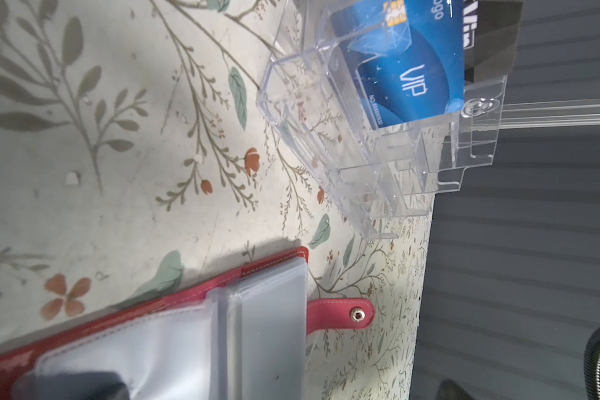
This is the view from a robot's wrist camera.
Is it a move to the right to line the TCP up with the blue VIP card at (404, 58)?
yes
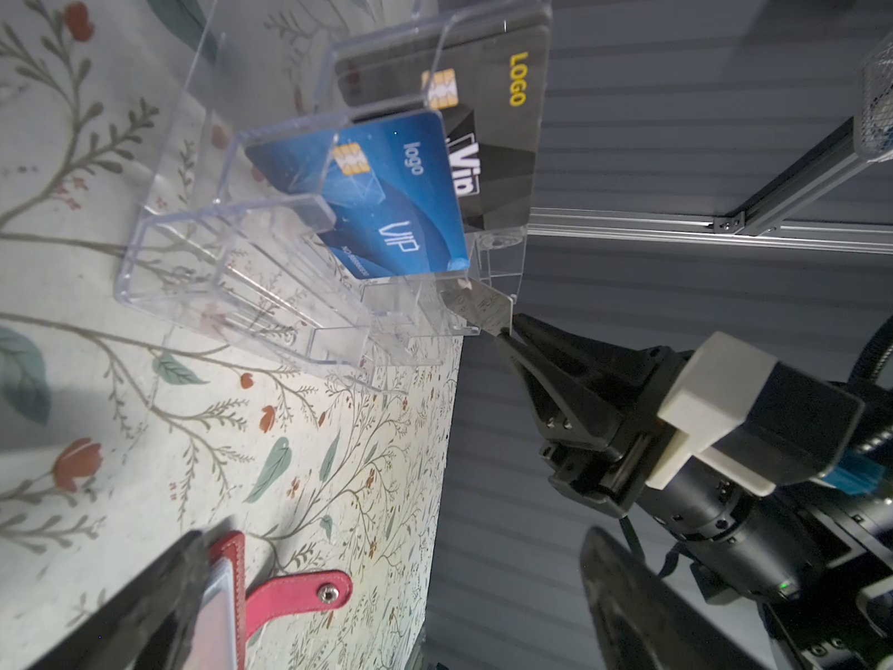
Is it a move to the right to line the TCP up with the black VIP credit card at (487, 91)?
yes
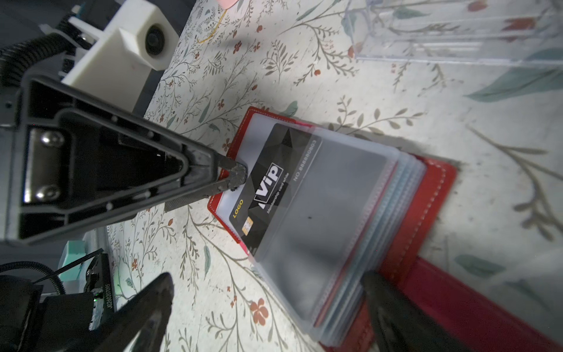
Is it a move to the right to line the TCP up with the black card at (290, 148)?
yes
